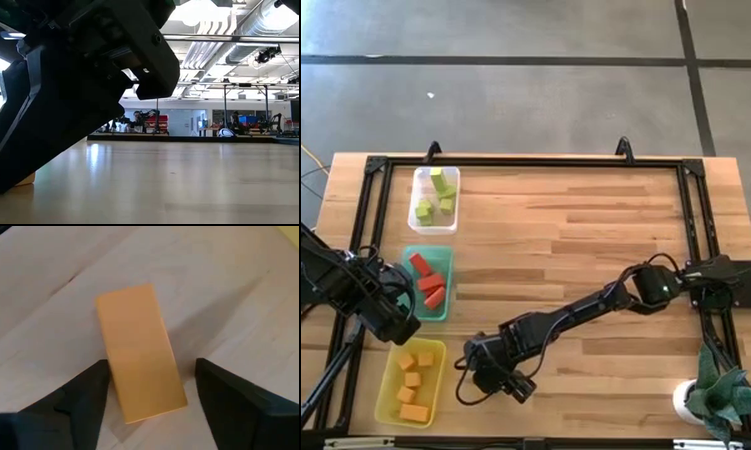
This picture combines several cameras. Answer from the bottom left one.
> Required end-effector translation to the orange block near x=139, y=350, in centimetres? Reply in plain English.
Roughly 0.7 cm to the left, 1.4 cm up and 0.9 cm back.
